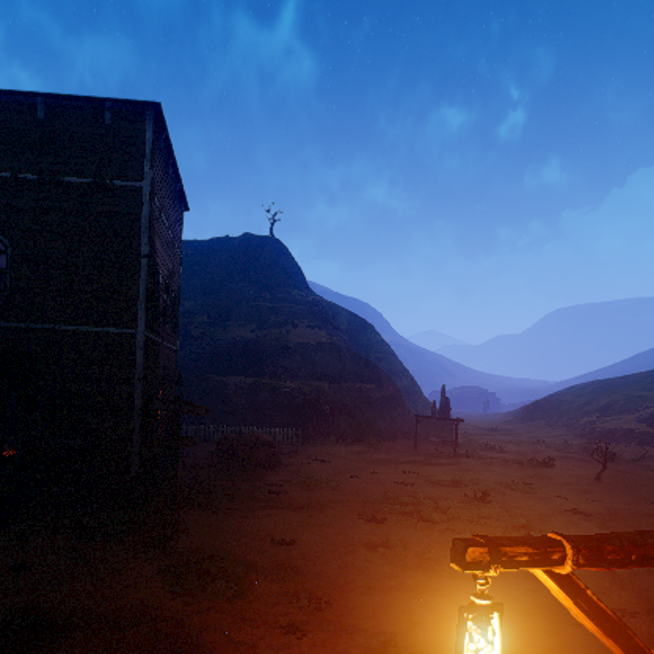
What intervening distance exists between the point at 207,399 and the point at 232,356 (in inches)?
265

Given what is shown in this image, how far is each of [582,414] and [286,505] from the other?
45253mm

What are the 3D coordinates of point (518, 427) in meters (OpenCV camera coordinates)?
(20.15, 11.10, 55.47)

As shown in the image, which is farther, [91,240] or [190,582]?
[91,240]

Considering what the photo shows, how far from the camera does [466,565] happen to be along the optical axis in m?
2.53

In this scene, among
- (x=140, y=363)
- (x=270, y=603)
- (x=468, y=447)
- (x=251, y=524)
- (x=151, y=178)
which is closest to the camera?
(x=270, y=603)

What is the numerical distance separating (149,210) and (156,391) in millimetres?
5551

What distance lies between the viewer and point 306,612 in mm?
7919

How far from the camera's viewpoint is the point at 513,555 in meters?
2.63

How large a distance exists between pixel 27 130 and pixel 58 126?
2.76 ft

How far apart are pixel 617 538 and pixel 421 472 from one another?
20.6 m

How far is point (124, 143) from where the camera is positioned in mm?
13914

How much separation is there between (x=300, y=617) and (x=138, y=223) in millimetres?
10791

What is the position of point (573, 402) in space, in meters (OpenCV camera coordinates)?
(27.05, 8.86, 58.97)

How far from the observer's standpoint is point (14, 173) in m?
13.3

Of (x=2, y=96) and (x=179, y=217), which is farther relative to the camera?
(x=179, y=217)

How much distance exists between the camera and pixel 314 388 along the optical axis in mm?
33440

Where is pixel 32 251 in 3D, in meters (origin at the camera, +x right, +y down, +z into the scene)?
(-8.01, -2.01, 13.15)

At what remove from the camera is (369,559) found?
10.8 meters

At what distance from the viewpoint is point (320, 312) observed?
49241 mm

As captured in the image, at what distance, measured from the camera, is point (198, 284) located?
53299 millimetres

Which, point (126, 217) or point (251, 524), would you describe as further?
point (126, 217)

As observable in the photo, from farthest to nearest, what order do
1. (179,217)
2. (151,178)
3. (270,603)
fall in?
(179,217), (151,178), (270,603)
